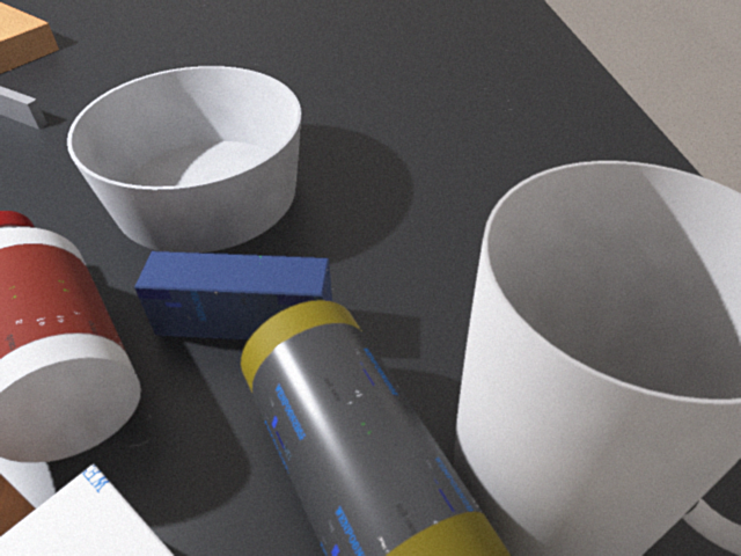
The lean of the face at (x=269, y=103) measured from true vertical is 9 deg.
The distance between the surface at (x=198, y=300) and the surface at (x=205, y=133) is 19.5 centimetres.
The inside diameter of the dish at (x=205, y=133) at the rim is 13.8 centimetres.
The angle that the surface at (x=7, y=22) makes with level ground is 0 deg.
